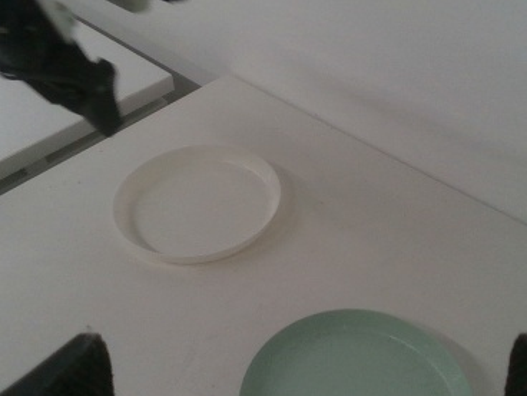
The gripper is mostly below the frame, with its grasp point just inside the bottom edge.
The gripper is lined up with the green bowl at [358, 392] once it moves 0.061 meters to the right and 0.256 meters down.
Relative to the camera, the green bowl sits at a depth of 0.536 meters.
